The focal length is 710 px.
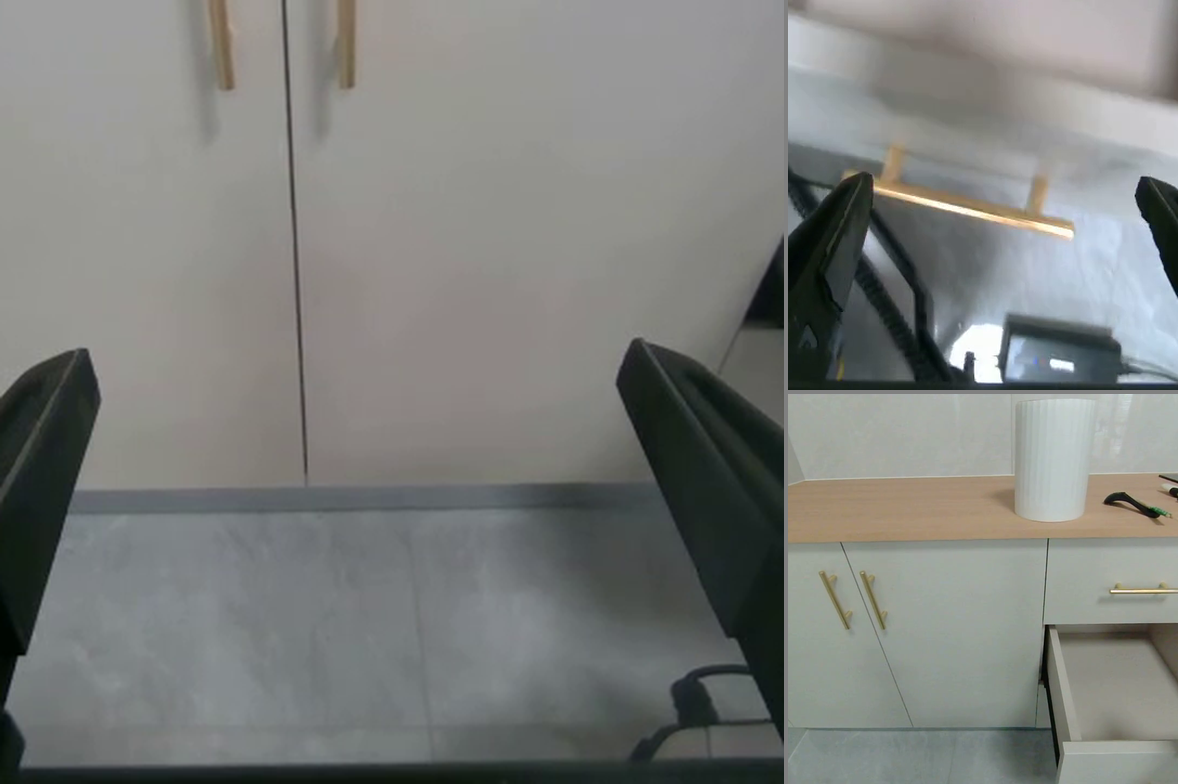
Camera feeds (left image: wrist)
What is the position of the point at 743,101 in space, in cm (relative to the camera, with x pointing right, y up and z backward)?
(25.6, 21.3, -54.1)

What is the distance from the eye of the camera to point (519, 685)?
0.746 m

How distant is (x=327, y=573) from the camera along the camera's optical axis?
2.718ft

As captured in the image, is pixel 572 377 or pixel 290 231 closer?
pixel 290 231

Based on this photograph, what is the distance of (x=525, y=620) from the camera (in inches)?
31.61

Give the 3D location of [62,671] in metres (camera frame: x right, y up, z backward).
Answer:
(-0.355, -0.303, -0.710)

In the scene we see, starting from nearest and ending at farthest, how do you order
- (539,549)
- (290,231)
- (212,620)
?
(290,231) < (212,620) < (539,549)

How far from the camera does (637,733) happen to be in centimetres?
72.2

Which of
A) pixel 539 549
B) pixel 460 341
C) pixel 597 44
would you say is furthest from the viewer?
pixel 539 549

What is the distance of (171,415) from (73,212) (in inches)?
9.18

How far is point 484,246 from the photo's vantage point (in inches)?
23.73

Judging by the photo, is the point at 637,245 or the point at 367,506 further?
the point at 367,506

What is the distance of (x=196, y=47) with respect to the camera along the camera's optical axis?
0.468 metres

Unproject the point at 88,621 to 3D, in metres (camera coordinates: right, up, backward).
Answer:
(-0.345, -0.263, -0.756)

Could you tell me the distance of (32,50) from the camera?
1.491 ft

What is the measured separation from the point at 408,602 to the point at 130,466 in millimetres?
351

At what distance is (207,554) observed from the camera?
32.89 inches

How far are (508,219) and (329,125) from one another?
16.6 centimetres

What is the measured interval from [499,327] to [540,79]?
0.223 metres

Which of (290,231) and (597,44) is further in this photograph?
(290,231)

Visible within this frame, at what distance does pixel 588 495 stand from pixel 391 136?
56.4cm

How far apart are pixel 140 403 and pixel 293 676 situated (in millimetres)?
331

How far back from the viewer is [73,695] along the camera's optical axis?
693mm
